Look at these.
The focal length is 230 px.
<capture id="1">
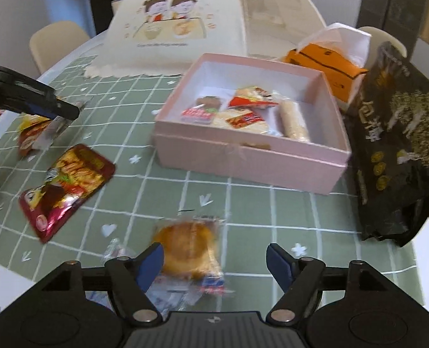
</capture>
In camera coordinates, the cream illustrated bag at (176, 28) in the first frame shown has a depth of 15.8 in.
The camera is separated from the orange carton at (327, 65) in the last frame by 13.5 in.
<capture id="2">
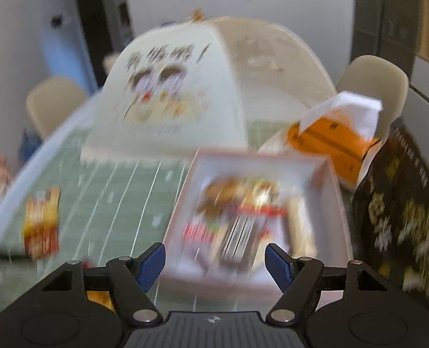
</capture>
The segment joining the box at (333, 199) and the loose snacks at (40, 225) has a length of 18.3 in.
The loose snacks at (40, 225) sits 12.6 in from the camera.
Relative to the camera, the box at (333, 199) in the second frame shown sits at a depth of 10.8 in.
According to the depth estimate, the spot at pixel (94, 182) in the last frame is 16.5 in from the camera.
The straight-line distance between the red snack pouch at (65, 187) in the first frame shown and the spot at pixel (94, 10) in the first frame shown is 140.0 in.
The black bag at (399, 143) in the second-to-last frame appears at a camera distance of 7.2 in.
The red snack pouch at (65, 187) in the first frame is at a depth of 9.2 in.
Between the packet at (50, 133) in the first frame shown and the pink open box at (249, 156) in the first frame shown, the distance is 9.3 in.
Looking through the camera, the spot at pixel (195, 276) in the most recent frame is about 8.1 in away.
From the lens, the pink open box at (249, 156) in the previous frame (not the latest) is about 9.1 in away.
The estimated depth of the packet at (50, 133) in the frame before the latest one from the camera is 9.0 in.
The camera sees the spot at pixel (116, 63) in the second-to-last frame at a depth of 17.9 in.
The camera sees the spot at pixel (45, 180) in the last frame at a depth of 17.5 in.
